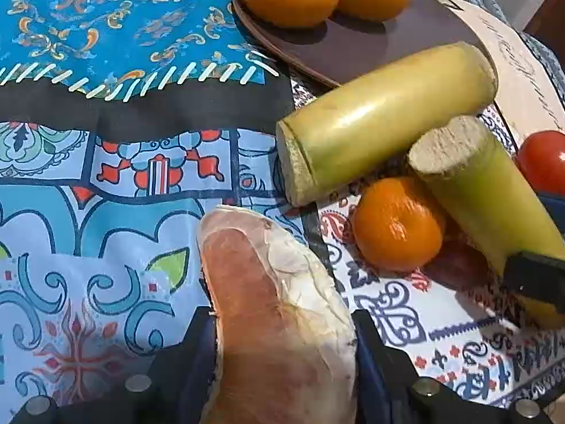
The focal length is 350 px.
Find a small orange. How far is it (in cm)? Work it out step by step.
Pixel: (398, 223)
Edges: (365, 187), (426, 264)
Apparent size = √((426 − 365)² + (264 − 187)²) = 98 px
Actual size ≈ 3.7 cm
Distance from the camera = focal length × actual size ÷ apparent size = 350 × 3.7 ÷ 98 = 13.2 cm
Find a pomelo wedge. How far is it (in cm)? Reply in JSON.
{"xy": [272, 346], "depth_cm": 10.1}
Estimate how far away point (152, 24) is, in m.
0.169
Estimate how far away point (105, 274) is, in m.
0.103
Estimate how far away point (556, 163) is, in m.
0.163
